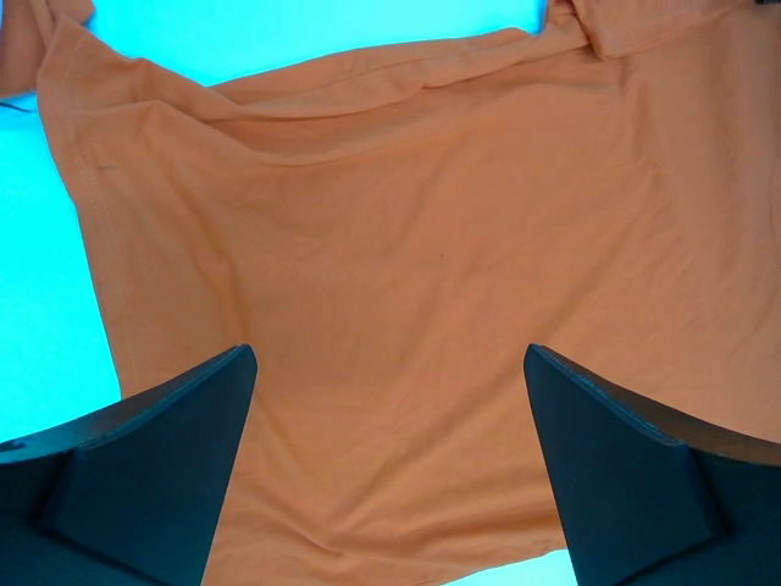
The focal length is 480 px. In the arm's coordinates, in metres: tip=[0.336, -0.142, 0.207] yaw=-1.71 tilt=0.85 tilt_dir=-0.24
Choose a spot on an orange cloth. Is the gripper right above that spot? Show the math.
Orange cloth: pixel (386, 216)
Going straight down, the gripper lands at: (361, 314)
Gap right in the picture ≈ 0.018 m
Gap up in the picture ≈ 0.069 m
Picture right, in the arm's axes = (cos(yaw), sin(yaw)) = (cos(-1.71), sin(-1.71)) = (-0.139, -0.990)
Picture up, in the arm's axes = (-sin(yaw), cos(yaw)) = (0.990, -0.139)
Move = gap right × picture right + gap up × picture up = 0.018 × (-0.139, -0.990) + 0.069 × (0.990, -0.139) = (0.066, -0.027) m
Goal = tip + move = (0.336, -0.142) + (0.066, -0.027) = (0.402, -0.169) m
Distance to move = √(0.066² + (-0.027)²) = 0.071 m
Lined up (within 0.02 m)? 0.071 ≥ 0.02, so no
